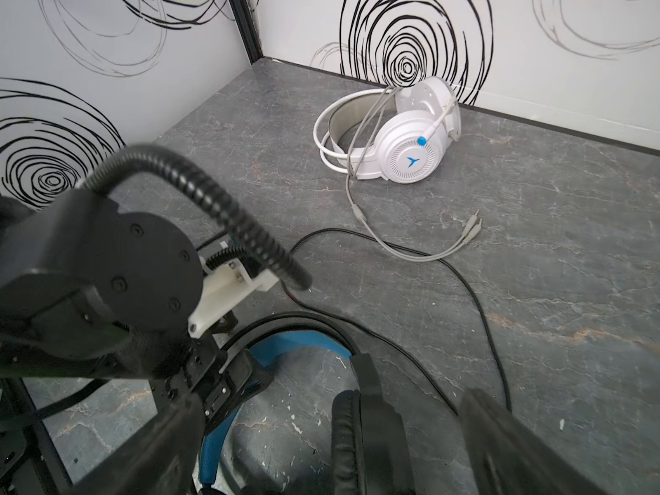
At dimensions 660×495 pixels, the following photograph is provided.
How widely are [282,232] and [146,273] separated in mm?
278

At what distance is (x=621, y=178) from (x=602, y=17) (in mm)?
196

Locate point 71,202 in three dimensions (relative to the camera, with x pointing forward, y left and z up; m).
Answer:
(0.115, 0.107, 0.018)

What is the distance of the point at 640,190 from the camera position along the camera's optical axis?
1.165ft

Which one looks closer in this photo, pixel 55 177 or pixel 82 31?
pixel 82 31

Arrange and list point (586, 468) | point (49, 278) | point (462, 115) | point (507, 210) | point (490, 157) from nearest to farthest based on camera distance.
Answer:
point (49, 278) → point (586, 468) → point (507, 210) → point (490, 157) → point (462, 115)

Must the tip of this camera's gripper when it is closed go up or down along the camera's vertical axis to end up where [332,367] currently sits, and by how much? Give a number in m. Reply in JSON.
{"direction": "down", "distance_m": 0.073}

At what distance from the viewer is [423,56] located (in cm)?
52.4

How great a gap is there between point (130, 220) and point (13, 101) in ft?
1.911

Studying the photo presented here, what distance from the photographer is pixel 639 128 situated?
40.1 centimetres

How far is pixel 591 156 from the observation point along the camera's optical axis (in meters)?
0.395

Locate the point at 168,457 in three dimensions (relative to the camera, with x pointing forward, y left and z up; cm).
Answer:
(7.6, 4.4, -5.4)

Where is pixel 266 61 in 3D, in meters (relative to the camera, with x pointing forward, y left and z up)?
(0.699, 0.161, 0.441)

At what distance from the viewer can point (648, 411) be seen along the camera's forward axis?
24.4 centimetres

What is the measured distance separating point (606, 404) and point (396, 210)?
0.282m

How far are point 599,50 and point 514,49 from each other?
10.5cm

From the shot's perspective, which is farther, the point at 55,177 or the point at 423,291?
the point at 55,177

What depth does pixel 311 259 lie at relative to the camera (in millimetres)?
378

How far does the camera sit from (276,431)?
0.280 meters

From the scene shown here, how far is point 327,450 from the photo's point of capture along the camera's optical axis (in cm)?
26.5

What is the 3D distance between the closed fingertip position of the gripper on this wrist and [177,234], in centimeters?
11.9

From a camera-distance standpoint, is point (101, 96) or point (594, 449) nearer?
point (594, 449)

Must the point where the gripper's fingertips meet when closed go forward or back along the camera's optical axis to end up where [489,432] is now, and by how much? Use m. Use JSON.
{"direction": "back", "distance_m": 0.017}

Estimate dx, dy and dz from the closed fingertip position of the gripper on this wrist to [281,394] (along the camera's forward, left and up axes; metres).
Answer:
(0.201, 0.050, -0.097)

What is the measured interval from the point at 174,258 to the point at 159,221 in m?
0.020

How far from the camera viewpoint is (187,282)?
0.498 ft

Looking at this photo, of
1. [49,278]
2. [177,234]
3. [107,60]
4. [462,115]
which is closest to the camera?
[49,278]
